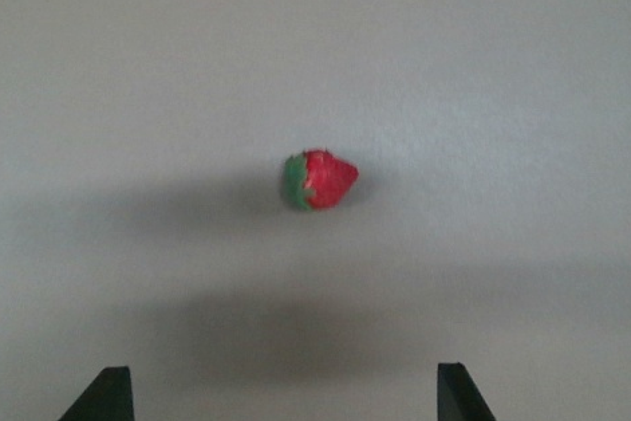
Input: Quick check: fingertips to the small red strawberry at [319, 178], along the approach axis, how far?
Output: Something like 0.108 m.
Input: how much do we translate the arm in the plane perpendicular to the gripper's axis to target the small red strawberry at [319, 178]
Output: 0.011 m right and 0.049 m up should do it.
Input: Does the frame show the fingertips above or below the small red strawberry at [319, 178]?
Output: In the frame, the fingertips are below the small red strawberry at [319, 178].
